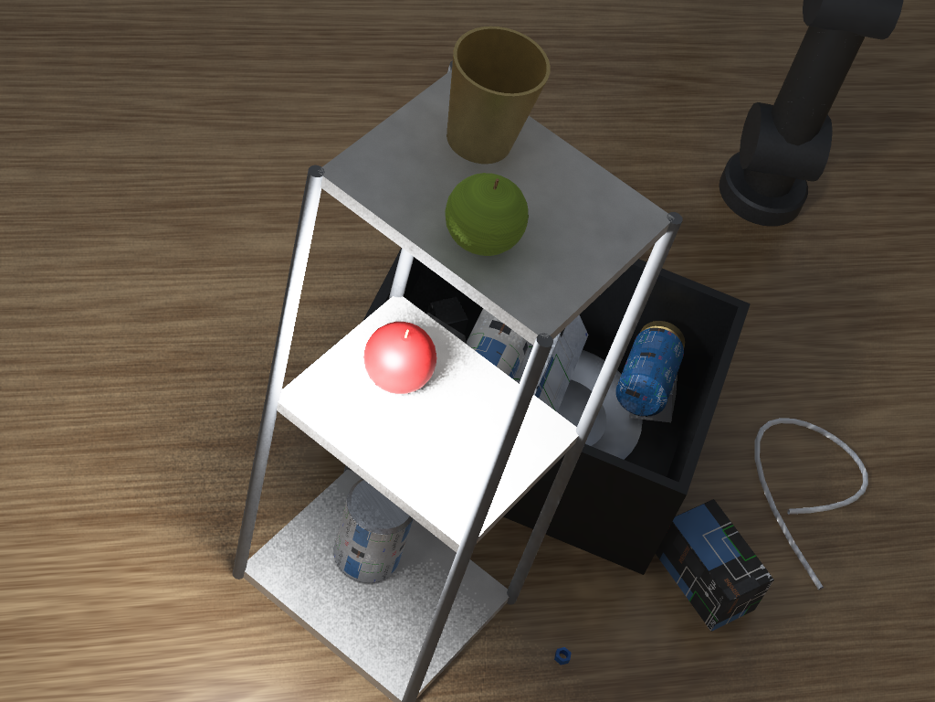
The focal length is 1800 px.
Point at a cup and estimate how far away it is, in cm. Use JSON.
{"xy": [487, 111], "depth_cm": 145.4}
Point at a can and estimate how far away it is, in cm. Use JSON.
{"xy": [370, 535], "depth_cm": 189.9}
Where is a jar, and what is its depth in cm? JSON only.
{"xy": [651, 369], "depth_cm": 207.1}
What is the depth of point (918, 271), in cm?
246.5
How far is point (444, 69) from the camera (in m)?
2.522
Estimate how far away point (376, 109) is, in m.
2.447
